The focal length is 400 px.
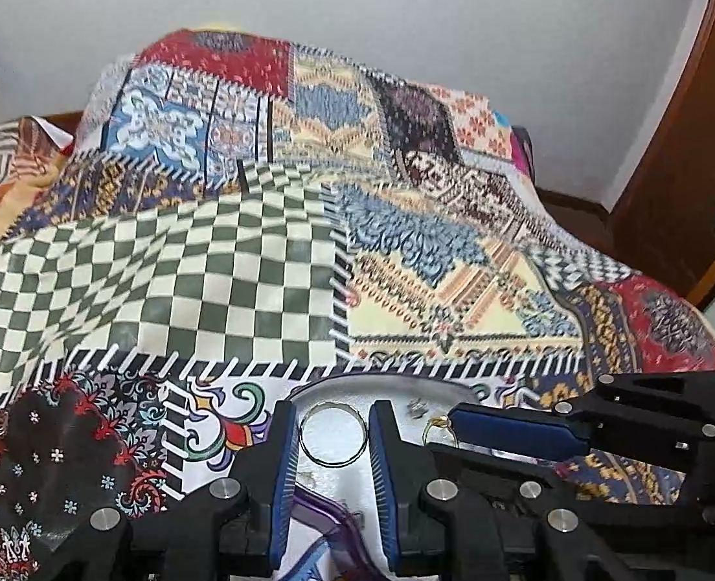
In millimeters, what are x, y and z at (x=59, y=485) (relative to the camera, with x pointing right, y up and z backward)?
(-129, -83, -121)

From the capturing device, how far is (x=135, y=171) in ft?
1.17

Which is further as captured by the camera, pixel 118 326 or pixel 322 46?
pixel 322 46

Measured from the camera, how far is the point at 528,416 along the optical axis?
137 millimetres

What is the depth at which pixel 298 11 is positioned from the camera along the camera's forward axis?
1.08 metres

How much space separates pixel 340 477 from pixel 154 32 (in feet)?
4.65

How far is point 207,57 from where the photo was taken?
0.49m

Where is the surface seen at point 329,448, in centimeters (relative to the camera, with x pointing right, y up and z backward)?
(-1.1, -6.5, -15.4)

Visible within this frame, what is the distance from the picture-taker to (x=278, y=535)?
0.07 metres

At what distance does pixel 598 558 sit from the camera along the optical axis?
0.173 feet

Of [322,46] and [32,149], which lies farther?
[322,46]

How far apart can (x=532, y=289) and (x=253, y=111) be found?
435 mm

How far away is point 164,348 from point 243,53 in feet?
1.83

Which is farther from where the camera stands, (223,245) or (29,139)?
(29,139)

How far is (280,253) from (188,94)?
38.1 cm

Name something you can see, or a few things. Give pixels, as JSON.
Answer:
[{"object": "gold ring", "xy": [437, 423]}, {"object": "thin silver ring", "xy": [332, 409]}]

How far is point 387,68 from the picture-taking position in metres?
1.30

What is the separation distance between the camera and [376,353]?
0.21 metres
